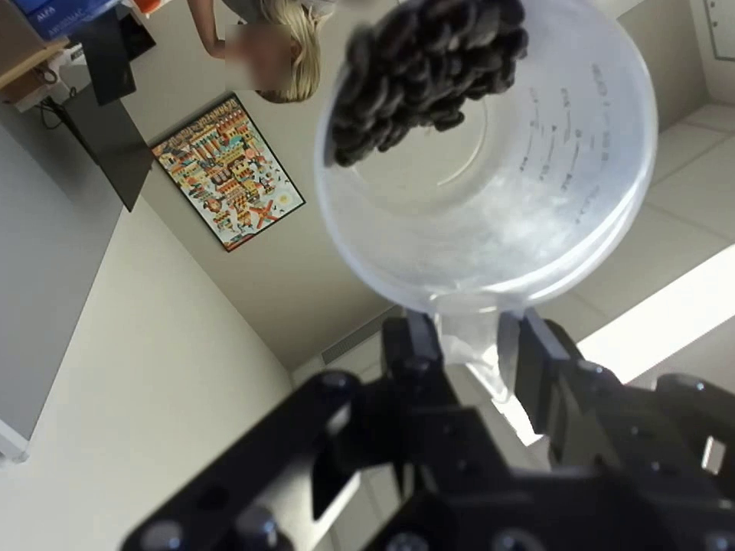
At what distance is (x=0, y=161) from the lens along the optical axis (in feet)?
5.601

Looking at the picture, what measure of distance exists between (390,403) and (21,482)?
4.383ft

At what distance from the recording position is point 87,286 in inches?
71.96

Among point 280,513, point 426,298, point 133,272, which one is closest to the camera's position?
point 280,513

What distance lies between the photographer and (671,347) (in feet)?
9.137

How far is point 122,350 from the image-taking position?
6.140 feet

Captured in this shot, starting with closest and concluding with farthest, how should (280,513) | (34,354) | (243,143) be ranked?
1. (280,513)
2. (34,354)
3. (243,143)

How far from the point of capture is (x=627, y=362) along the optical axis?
9.325 feet

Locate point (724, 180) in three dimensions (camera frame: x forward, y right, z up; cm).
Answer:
(343.0, 216.4, 57.9)

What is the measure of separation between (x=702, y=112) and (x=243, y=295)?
342.0cm

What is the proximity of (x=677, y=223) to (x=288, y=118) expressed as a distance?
2376 mm

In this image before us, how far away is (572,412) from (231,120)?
3223 mm

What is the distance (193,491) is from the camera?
0.089 metres

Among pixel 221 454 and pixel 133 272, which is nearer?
pixel 221 454

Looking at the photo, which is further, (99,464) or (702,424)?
(99,464)

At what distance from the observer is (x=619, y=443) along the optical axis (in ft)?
0.311

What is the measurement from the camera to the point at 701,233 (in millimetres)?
3231

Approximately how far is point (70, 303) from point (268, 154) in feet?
5.871

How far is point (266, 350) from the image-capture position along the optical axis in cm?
388.1

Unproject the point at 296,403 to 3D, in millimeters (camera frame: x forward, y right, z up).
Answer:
(113, -14, -26)

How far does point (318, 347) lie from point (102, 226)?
2152mm

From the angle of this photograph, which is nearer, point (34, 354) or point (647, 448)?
point (647, 448)

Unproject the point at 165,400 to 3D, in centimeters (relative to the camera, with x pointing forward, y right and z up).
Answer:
(198.4, -71.5, -44.4)
